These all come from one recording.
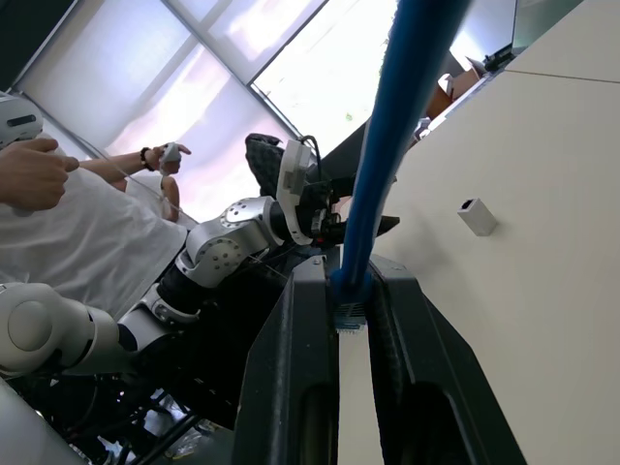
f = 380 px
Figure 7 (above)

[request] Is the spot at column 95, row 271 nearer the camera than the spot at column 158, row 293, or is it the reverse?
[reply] The spot at column 158, row 293
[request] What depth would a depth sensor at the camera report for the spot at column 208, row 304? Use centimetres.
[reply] 51.5 centimetres
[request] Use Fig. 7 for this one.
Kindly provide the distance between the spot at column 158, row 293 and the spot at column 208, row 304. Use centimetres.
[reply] 6.8 centimetres
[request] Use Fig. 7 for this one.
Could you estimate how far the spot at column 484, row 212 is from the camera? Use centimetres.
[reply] 37.1 centimetres
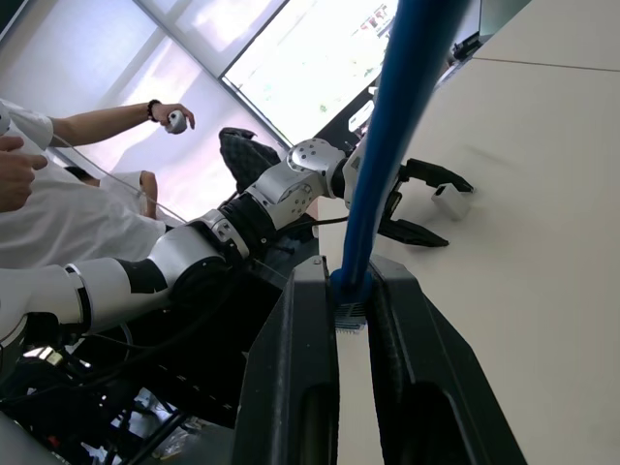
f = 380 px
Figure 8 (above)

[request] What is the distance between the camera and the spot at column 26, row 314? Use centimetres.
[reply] 29.3 centimetres
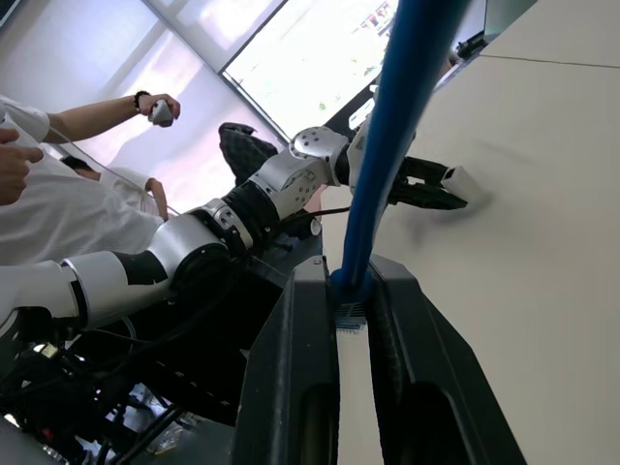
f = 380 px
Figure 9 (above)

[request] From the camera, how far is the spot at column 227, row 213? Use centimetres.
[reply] 38.7 centimetres
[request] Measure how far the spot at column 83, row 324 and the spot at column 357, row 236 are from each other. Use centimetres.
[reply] 32.4 centimetres
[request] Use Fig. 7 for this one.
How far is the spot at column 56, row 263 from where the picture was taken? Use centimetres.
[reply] 80.0 centimetres
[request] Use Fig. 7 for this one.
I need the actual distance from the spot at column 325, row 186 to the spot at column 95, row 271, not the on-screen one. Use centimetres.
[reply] 64.2 centimetres
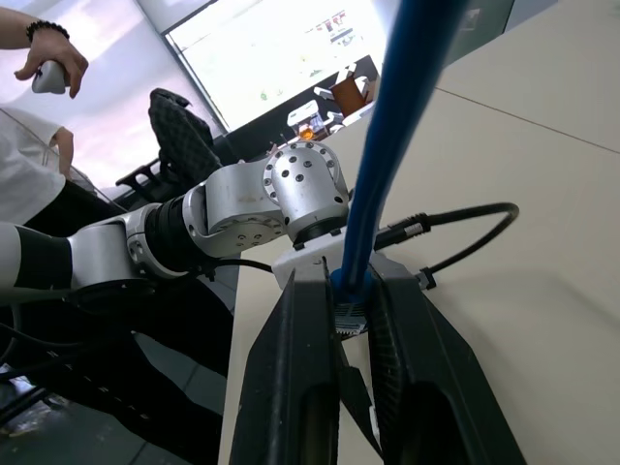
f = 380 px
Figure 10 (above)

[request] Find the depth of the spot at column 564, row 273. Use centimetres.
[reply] 26.3 centimetres
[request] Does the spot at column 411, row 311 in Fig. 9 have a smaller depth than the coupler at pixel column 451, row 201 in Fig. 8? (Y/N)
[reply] Y
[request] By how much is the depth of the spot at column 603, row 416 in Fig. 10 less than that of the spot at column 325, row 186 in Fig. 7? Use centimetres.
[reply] 23.7 centimetres
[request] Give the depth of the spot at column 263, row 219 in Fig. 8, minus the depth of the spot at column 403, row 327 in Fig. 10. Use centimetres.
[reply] 34.8 centimetres
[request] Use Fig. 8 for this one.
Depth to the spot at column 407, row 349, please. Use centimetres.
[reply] 6.3 centimetres
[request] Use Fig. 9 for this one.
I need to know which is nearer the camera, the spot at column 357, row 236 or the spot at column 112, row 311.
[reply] The spot at column 357, row 236
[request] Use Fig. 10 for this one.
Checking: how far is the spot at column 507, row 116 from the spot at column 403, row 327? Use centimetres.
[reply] 47.5 centimetres
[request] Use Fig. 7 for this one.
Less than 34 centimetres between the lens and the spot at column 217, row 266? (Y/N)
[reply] N
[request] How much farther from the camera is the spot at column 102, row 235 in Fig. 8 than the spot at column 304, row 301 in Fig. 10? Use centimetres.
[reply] 78.9 centimetres
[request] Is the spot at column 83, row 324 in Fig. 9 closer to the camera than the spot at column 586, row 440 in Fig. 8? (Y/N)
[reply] N
